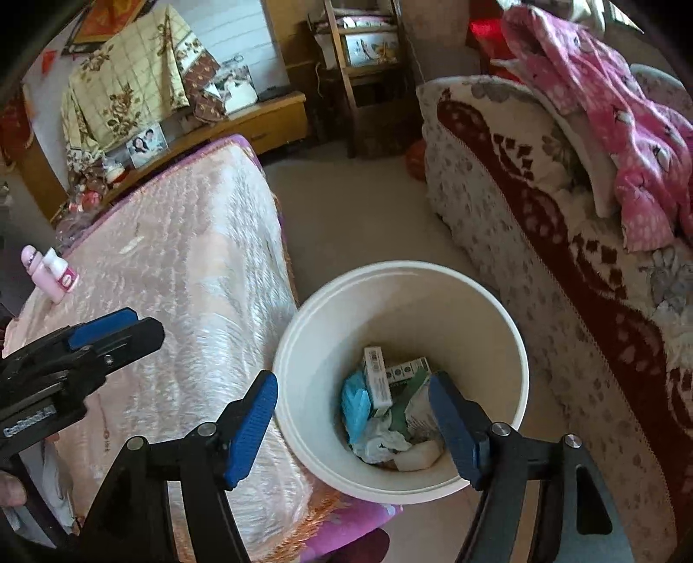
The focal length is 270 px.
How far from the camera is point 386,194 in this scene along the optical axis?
103.5 centimetres

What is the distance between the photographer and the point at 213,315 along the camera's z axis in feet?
0.73

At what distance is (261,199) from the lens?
52.4cm

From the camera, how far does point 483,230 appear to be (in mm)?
584

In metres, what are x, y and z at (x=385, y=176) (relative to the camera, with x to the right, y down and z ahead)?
(0.169, -0.604, 1.120)

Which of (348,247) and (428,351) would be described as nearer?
(428,351)

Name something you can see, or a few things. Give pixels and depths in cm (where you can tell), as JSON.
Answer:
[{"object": "white carton", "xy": [378, 381], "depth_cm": 39.6}, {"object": "pink-and-white bottle", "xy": [57, 273]}, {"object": "sofa", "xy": [541, 242], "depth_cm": 34.7}, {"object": "green-and-white box", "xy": [409, 372], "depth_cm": 44.8}, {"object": "blue packet", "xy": [355, 405], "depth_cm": 38.8}, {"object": "bed", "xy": [186, 277], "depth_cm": 25.2}]

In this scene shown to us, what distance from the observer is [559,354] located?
0.41 metres

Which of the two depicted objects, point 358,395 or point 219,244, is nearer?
point 219,244

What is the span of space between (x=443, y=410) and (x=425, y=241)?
2.697 ft

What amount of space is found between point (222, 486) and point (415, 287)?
31.3 cm

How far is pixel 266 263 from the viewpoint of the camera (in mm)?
449

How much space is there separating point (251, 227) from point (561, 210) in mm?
515

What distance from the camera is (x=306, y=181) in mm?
1217

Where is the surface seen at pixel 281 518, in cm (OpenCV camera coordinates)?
(-5.1, 16.0, 15.1)

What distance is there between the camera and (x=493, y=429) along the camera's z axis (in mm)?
70

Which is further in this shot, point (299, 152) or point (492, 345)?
point (299, 152)

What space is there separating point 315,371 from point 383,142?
1.24m
